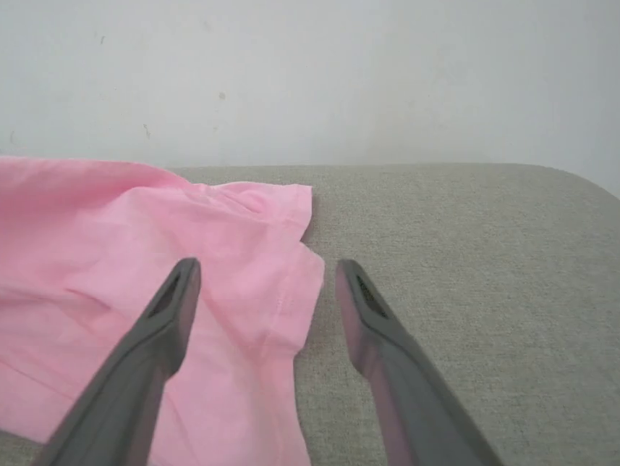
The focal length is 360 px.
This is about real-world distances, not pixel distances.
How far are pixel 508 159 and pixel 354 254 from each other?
16.24 inches

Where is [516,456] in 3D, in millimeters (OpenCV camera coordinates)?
(91, 100, 167)

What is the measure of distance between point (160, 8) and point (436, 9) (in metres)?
0.332

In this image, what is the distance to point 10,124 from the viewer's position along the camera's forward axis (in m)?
0.488

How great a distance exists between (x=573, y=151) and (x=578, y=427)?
0.504 metres

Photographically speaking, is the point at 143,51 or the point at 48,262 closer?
the point at 48,262

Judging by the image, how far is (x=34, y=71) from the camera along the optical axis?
0.439 m

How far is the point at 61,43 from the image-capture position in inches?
16.47

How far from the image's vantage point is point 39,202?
7.24 inches

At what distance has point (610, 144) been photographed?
548 millimetres

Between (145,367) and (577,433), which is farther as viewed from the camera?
(577,433)

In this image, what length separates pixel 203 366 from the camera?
158mm

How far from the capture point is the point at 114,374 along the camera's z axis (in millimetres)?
64

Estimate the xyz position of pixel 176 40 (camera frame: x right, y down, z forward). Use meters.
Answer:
(-0.171, -0.247, 0.428)

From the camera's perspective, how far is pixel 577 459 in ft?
0.552

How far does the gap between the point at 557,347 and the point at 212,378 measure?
0.620 ft

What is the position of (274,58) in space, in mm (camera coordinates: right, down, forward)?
(-46, -226, 449)

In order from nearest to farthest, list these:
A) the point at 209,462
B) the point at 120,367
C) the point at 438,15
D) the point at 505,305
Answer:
the point at 120,367 → the point at 209,462 → the point at 505,305 → the point at 438,15

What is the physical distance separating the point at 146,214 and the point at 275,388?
11.7cm

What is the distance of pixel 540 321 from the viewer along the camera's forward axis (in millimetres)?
226

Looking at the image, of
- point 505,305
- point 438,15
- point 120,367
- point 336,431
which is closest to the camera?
point 120,367

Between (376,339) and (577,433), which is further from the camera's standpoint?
(577,433)

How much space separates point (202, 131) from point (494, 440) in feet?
1.593
